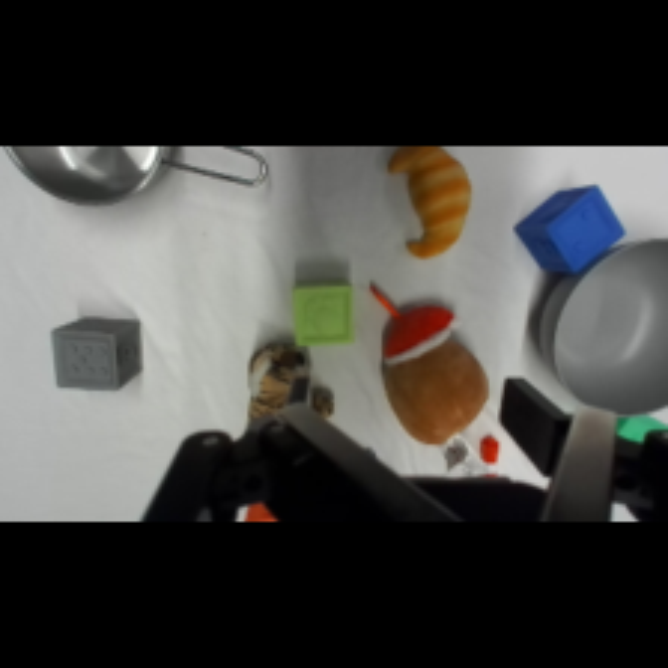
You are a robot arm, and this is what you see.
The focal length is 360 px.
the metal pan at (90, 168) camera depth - 33.1 cm.
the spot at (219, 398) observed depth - 39.9 cm.
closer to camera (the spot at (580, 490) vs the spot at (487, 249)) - The spot at (580, 490).
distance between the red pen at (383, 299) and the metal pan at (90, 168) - 30.1 cm.
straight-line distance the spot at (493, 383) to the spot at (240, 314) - 29.5 cm.
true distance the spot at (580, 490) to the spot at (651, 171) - 44.1 cm.
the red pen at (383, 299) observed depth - 37.7 cm.
